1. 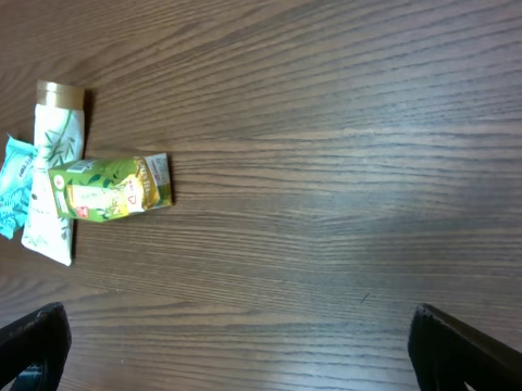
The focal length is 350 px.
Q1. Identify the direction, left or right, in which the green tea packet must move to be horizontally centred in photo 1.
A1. Right

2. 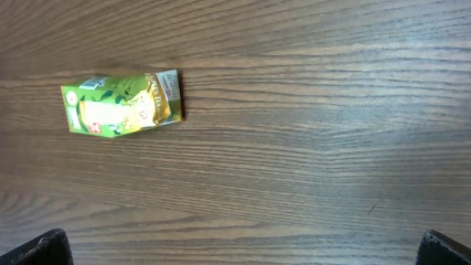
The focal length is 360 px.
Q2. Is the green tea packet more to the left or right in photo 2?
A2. Left

